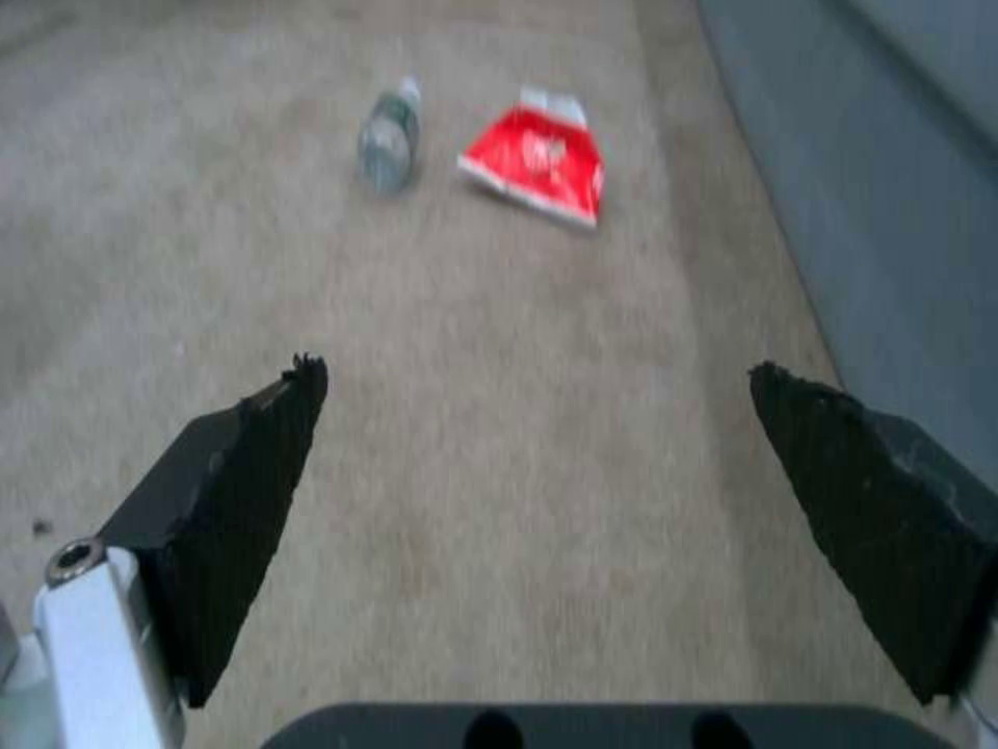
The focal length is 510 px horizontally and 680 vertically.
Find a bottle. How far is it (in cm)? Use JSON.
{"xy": [390, 133], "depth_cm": 55.1}
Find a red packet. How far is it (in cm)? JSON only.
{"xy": [539, 157], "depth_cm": 56.8}
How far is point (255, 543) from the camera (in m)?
0.087
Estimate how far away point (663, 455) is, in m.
0.391
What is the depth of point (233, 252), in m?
0.507
